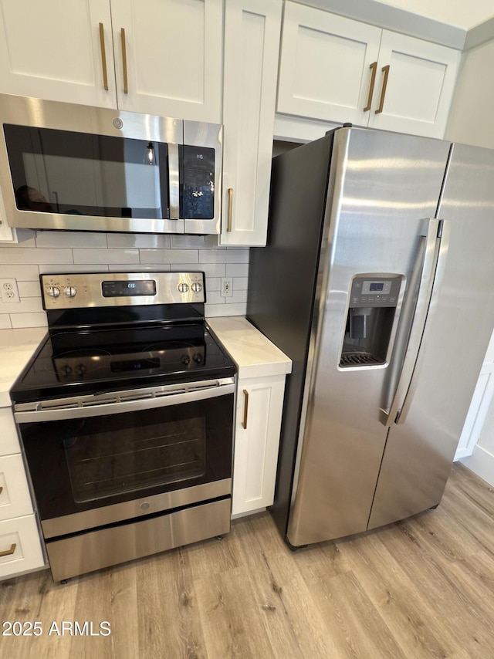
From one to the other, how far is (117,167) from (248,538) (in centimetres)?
172

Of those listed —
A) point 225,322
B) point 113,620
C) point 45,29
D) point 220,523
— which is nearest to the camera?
point 45,29

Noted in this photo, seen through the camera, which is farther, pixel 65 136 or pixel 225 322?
pixel 225 322

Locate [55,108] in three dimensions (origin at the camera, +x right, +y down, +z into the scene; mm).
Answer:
(-625, -721, 1090)

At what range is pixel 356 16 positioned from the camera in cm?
132

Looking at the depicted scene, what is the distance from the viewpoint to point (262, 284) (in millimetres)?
1671

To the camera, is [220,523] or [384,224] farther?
[220,523]

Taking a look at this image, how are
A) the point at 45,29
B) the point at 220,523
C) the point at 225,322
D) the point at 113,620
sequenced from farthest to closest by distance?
1. the point at 225,322
2. the point at 220,523
3. the point at 113,620
4. the point at 45,29

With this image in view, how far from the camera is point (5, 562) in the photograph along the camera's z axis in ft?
4.12

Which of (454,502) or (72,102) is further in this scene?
(454,502)

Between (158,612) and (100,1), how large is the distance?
216cm

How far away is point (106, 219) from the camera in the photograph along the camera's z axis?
1.25 meters

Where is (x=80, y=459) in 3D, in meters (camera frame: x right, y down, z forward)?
(-0.60, 0.47, 1.20)

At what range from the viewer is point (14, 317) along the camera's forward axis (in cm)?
154

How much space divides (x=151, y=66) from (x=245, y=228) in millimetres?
652

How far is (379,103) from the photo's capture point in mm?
1450

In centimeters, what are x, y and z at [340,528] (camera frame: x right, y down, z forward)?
(43, 92, 156)

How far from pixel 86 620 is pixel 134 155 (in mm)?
1735

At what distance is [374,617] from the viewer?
1328 millimetres

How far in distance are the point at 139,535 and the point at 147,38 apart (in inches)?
73.7

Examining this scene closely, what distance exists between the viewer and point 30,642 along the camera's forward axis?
3.90 ft

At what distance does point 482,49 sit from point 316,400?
5.48ft

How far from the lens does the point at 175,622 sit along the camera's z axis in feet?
4.16
